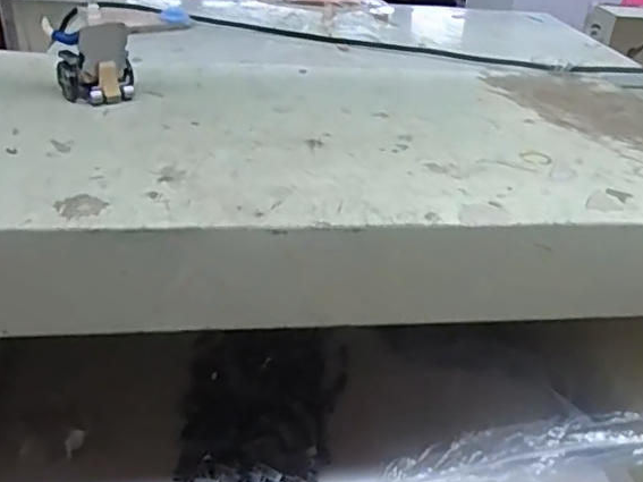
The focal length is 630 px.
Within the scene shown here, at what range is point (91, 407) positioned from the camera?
543mm

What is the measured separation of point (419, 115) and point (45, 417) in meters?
0.382

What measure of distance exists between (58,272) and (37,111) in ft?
0.515

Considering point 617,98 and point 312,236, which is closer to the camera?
point 312,236

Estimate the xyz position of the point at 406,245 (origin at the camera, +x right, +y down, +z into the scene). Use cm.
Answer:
(4.7, 0.2, 34.3)

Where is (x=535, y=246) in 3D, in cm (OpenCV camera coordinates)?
(12.2, 0.3, 35.3)

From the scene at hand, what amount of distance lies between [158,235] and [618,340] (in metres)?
0.392

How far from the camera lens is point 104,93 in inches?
17.83

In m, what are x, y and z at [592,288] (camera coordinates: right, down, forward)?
(0.163, 0.028, 0.372)

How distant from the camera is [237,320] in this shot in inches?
14.09

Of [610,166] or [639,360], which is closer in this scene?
[610,166]

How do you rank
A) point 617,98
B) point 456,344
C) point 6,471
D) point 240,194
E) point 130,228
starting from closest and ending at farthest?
point 130,228 < point 240,194 < point 6,471 < point 617,98 < point 456,344

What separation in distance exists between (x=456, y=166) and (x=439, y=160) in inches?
0.47

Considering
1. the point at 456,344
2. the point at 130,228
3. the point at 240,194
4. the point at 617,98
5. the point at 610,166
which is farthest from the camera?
the point at 456,344

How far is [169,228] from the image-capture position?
32.4 cm

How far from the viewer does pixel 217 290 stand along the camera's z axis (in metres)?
0.346

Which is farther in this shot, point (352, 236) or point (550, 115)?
point (550, 115)

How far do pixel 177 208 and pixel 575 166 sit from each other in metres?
0.257

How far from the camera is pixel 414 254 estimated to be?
13.58 inches

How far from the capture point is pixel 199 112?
45.3 cm

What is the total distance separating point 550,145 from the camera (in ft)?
1.428

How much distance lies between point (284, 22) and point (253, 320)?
0.464 meters

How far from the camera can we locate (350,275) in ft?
1.134
